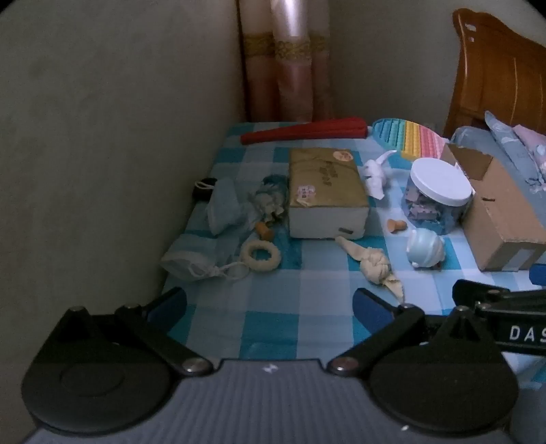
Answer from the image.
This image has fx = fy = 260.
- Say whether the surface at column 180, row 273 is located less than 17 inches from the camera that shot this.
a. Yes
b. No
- a
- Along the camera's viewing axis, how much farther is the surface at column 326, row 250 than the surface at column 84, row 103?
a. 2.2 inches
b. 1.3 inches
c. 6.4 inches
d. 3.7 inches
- c
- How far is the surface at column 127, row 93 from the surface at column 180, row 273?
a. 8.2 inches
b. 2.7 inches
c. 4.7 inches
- a
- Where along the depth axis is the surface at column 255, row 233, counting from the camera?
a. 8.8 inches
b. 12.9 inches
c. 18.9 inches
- b
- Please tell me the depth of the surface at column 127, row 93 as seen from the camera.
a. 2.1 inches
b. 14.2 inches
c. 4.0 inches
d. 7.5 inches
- d
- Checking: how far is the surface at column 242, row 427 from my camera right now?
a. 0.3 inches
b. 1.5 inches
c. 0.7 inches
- b
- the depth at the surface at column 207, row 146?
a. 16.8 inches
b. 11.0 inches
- a
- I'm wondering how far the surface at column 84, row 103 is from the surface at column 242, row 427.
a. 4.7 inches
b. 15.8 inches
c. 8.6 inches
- c
